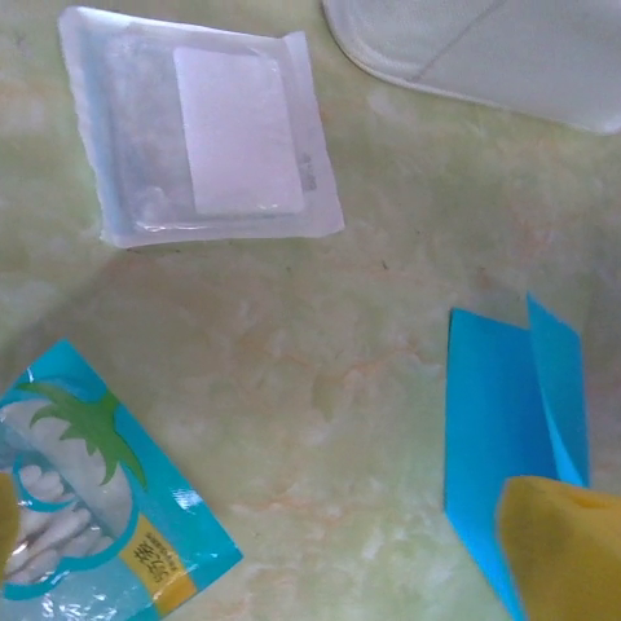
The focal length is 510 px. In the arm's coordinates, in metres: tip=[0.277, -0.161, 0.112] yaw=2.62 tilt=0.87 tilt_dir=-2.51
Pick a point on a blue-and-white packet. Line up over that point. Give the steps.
Blue-and-white packet: pixel (84, 492)
Where the gripper would land: (148, 456)
Offset right in the picture ≈ -0.019 m
Offset up in the picture ≈ -0.011 m
Picture right, in the arm's axes = (cos(yaw), sin(yaw)) = (cos(2.62), sin(2.62)) = (-0.867, 0.498)
Picture up, in the arm's axes = (-sin(yaw), cos(yaw)) = (-0.498, -0.867)
Move = offset right × picture right + offset up × picture up = -0.019 × (-0.867, 0.498) + (-0.011) × (-0.498, -0.867) = (0.022, 0.000) m
Target = tip + move = (0.277, -0.161) + (0.022, 0.000) = (0.299, -0.161) m
Distance to move = √(0.022² + 0.000²) = 0.022 m
Lined up to begin with (within 0.02 m)? 0.022 ≥ 0.02, so no
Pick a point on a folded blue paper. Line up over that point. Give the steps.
Folded blue paper: pixel (503, 428)
Where the gripper would land: (148, 456)
Offset right in the picture ≈ 0.184 m
Offset up in the picture ≈ 0.013 m
Picture right, in the arm's axes = (cos(yaw), sin(yaw)) = (cos(2.62), sin(2.62)) = (-0.867, 0.498)
Picture up, in the arm's axes = (-sin(yaw), cos(yaw)) = (-0.498, -0.867)
Move = offset right × picture right + offset up × picture up = 0.184 × (-0.867, 0.498) + 0.013 × (-0.498, -0.867) = (-0.166, 0.080) m
Target = tip + move = (0.277, -0.161) + (-0.166, 0.080) = (0.111, -0.081) m
Distance to move = √((-0.166)² + 0.080²) = 0.184 m
Lined up to begin with (within 0.02 m)? 0.184 ≥ 0.02, so no
